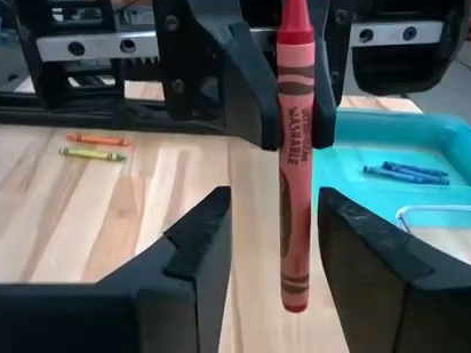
[INFO] claw tip to the red crayon at pixel x=293, y=147 distance: 0.024 m
